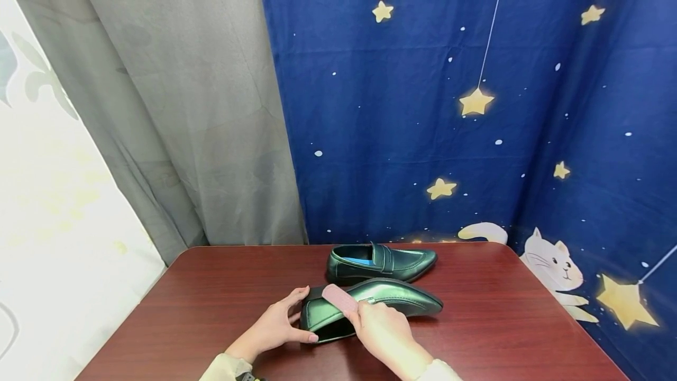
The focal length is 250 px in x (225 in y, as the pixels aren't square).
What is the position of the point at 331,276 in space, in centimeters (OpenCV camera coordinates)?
(-3.3, 24.4, 63.2)

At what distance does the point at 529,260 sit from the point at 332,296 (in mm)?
537

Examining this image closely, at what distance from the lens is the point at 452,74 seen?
0.516m

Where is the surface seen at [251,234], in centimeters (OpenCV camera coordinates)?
(-28.0, 14.7, 75.1)

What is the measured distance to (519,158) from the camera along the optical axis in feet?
2.038

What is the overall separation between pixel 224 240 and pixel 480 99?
0.810 m

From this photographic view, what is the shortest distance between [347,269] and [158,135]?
61.6 cm

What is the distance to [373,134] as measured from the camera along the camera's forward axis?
576mm

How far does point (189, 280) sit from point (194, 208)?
0.256 meters

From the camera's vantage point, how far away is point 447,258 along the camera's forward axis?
707 mm

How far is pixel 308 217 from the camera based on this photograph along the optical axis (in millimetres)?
712

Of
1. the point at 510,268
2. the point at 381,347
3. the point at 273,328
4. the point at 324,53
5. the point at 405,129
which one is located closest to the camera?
the point at 381,347

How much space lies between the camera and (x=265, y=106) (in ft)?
1.825

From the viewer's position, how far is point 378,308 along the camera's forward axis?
0.419 meters

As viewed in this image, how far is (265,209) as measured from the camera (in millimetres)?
704

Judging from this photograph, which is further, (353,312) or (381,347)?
(353,312)

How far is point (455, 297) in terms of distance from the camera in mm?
590

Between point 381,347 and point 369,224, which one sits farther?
point 369,224

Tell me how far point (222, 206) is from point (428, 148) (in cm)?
57.5

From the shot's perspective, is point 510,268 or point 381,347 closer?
point 381,347

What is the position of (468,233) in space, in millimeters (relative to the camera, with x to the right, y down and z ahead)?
(368, 143, 745)

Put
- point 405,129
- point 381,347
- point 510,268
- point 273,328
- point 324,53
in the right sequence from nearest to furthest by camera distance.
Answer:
1. point 381,347
2. point 273,328
3. point 324,53
4. point 405,129
5. point 510,268

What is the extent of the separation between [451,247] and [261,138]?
2.083 ft
